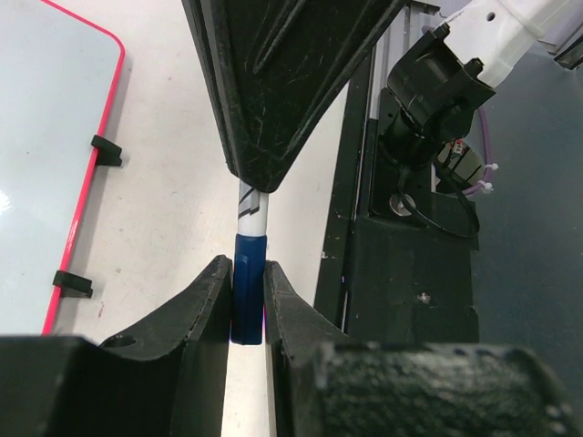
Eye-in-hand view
What's nearer the camera in this picture, the black clip at column 73, row 284 or the marker at column 252, row 199? The marker
How long is the marker at column 252, row 199 in actual size? Roughly is fine. About 5 centimeters
Looking at the marker at column 252, row 199, how wide is it? Roughly is fine. About 1 centimeter
